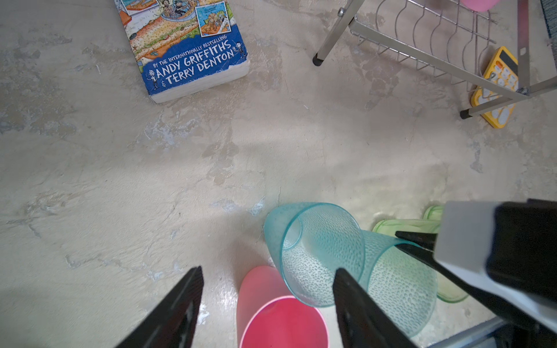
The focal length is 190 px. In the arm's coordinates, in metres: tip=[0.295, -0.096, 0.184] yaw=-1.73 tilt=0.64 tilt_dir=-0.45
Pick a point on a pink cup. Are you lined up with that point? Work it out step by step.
Pink cup: pixel (260, 326)
Where the gripper would land if lowered vertically: (238, 228)
Offset right in the image ≈ 0.027 m
Offset up in the image ≈ -0.106 m
Image right, in the arm's axes = (cos(yaw), sin(yaw)) = (cos(-1.73), sin(-1.73)) = (-0.159, -0.987)
Image up, in the arm's axes = (-sin(yaw), cos(yaw)) = (0.987, -0.159)
Move = offset right × image right + offset up × image up = 0.027 × (-0.159, -0.987) + (-0.106) × (0.987, -0.159) = (-0.109, -0.010) m
Goal = tip + move = (0.295, -0.096) + (-0.109, -0.010) = (0.186, -0.106) m
Distance to move = √((-0.109)² + (-0.010)²) = 0.109 m
Lined up (within 0.02 m)? 0.109 ≥ 0.02, so no
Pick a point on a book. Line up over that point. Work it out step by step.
Book: pixel (186, 42)
Where the gripper would land if lowered vertically: (238, 228)
Offset right in the image ≈ -0.069 m
Offset up in the image ≈ 0.215 m
Image right, in the arm's axes = (cos(yaw), sin(yaw)) = (cos(-1.73), sin(-1.73)) = (-0.159, -0.987)
Image up, in the arm's axes = (-sin(yaw), cos(yaw)) = (0.987, -0.159)
Move = offset right × image right + offset up × image up = -0.069 × (-0.159, -0.987) + 0.215 × (0.987, -0.159) = (0.223, 0.034) m
Goal = tip + move = (0.295, -0.096) + (0.223, 0.034) = (0.518, -0.062) m
Distance to move = √(0.223² + 0.034²) = 0.226 m
Lined up before the move (within 0.02 m)? 0.226 ≥ 0.02, so no
